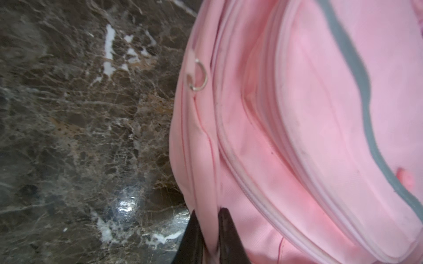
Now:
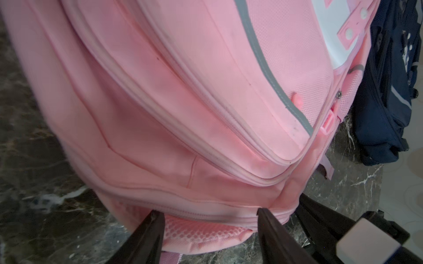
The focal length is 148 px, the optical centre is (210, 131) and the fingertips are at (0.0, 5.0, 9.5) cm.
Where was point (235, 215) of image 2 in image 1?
out of view
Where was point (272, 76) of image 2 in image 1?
[380, 156]
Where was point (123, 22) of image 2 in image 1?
[249, 124]
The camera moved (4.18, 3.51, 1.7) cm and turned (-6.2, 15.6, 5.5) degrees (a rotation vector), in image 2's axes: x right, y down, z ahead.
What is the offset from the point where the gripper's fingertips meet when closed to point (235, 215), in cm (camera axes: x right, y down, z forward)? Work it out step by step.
In image 1: out of view, so can't triangulate
Estimated depth: about 11.3 cm
Right of the camera: about 1.9 cm
Down from the camera: about 6.0 cm
Offset = (right, down, depth) - fingertips = (1.9, 6.0, 11.3) - (0.0, 5.0, 9.5) = (1.9, 1.0, 1.8) cm
Would the fingertips close on that exact spot? maybe
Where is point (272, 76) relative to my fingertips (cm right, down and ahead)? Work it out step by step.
In image 1: (380, 156)
Lens distortion: small, but non-square pixels can throw off triangulation
Estimated depth: about 11.2 cm
Right of the camera: about 4.7 cm
Down from the camera: about -3.9 cm
Offset = (right, down, depth) - fingertips = (4.7, -3.9, 11.2) - (0.0, 5.0, 9.5) = (4.7, -8.9, 1.7) cm
Would the fingertips close on that exact spot? no
